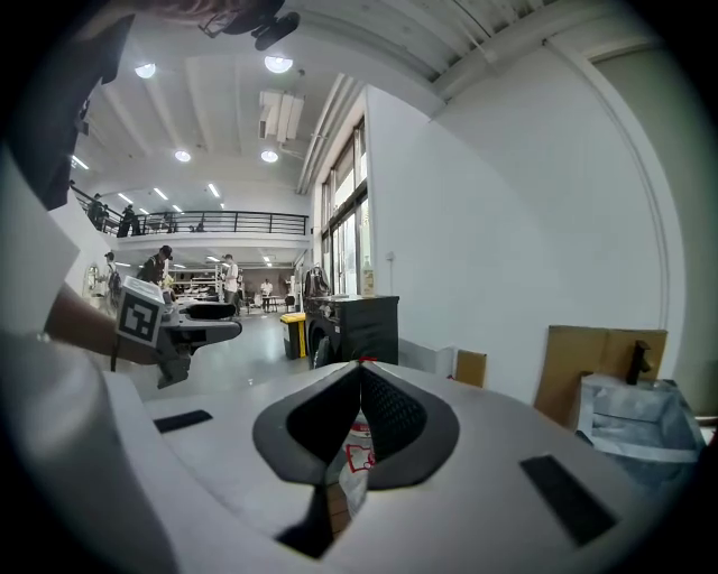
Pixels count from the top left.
Operator: From this vantage point, how far off is the railed mezzanine at (213, 222)? (Unit: m) Reply in plain English.
Robot: I'd estimate 4.65 meters.
Operator: please estimate depth for the surface at (296, 135)
(Unit: m) Reply in plain English.
Robot: It's 4.01 meters away.
Operator: Are the camera and the surface at (316, 247) separated by more than 8 meters?
Robot: no
